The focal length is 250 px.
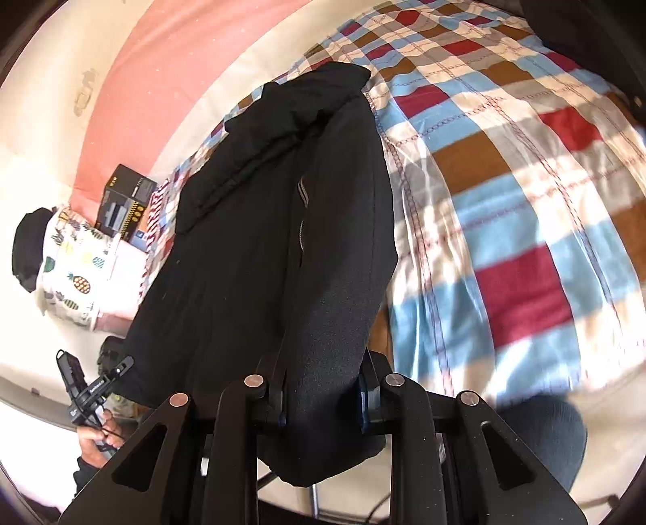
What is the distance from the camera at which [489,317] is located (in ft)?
0.483

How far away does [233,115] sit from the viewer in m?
0.737

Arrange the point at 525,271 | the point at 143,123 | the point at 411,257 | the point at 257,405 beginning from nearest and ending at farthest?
the point at 257,405 < the point at 525,271 < the point at 411,257 < the point at 143,123

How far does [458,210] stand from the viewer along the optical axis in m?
0.198

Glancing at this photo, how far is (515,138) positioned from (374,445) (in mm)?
294

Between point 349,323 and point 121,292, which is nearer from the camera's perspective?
point 349,323

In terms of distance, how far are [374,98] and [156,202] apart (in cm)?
104.9

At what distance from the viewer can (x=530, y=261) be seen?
0.140 meters

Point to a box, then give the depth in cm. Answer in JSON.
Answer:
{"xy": [124, 201], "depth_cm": 88.3}

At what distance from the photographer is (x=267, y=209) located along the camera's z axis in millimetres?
323

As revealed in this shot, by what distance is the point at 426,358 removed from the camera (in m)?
0.167

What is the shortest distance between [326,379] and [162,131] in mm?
1175

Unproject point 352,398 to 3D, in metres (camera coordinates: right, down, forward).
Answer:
(0.012, 0.050, 0.088)

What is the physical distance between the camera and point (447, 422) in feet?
0.205

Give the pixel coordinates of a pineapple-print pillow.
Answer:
(76, 263)

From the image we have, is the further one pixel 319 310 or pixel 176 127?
pixel 176 127

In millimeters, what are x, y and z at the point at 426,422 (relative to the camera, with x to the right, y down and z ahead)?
(29, 42, 56)

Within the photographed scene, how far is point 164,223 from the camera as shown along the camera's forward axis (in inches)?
31.58

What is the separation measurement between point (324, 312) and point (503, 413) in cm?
14.3
